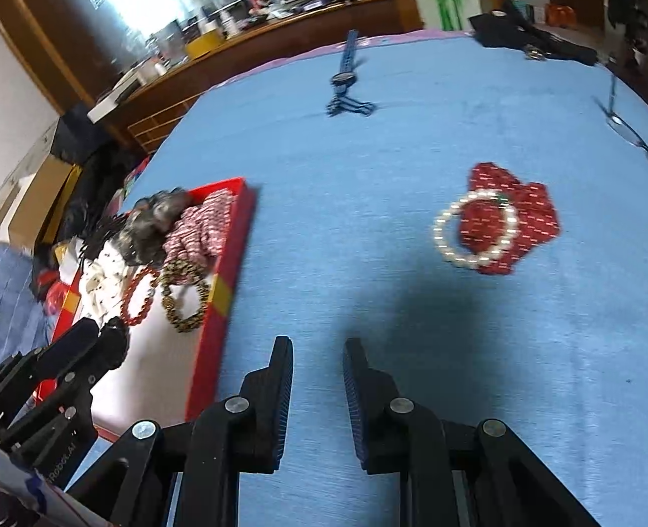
1. Looking at this photo, what's the depth of the surface at (345, 174)? No need to be exact. Answer in a sentence.
Looking through the camera, the surface at (345, 174) is about 29cm away.
2. I'm trying to tell which is farther from the camera, the surface at (403, 452) or the surface at (373, 49). Answer in a sentence.
Between the surface at (403, 452) and the surface at (373, 49), the more distant from the lens is the surface at (373, 49).
3. Find the distance between the surface at (201, 350) and the camera. No need to be exact. Answer in a sentence.
From the look of it, the surface at (201, 350) is 20cm from the camera.
4. Report the depth value at the surface at (126, 428). No need to be exact. Answer in a sentence.
Looking through the camera, the surface at (126, 428) is about 20cm away.
5. what depth is the surface at (147, 118) at
No need to be exact. Answer in a sentence.
Looking through the camera, the surface at (147, 118) is about 92cm away.
